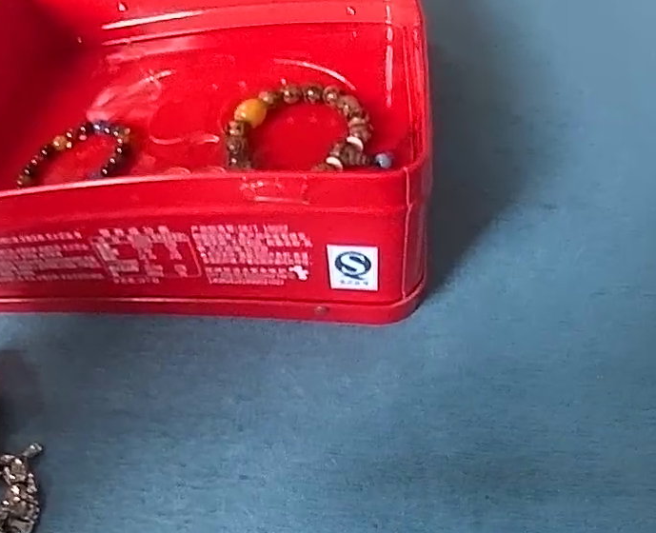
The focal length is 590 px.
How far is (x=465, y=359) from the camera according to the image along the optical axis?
19.0 centimetres

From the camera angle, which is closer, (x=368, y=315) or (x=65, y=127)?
(x=368, y=315)

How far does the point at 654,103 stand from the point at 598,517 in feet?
0.815

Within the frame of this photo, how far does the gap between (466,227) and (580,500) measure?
0.364 ft

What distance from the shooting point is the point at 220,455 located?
6.72 inches

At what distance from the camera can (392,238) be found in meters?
0.169

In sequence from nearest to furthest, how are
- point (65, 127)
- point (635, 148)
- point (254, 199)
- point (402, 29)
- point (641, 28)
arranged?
point (254, 199)
point (635, 148)
point (65, 127)
point (402, 29)
point (641, 28)

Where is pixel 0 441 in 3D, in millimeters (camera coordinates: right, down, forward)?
(-115, 58, 177)

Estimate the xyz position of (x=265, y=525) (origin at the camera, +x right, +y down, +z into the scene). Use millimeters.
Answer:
(-17, 74, 155)

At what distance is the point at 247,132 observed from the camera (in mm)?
267

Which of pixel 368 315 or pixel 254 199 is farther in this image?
pixel 368 315

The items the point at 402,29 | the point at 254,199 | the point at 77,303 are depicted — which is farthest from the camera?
the point at 402,29

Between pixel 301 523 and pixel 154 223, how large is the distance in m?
0.099

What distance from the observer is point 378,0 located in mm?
329

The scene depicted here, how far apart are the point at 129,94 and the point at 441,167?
0.176m

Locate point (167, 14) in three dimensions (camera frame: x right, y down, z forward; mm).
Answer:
(-92, -167, 343)

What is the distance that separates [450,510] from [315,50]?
25.8cm

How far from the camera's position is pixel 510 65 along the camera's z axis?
0.311 m

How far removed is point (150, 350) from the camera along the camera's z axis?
19.8 centimetres

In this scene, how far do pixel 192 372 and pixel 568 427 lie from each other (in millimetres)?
126

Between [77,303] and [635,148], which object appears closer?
[77,303]

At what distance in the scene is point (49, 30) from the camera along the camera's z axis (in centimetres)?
34.5

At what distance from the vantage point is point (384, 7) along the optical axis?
331mm
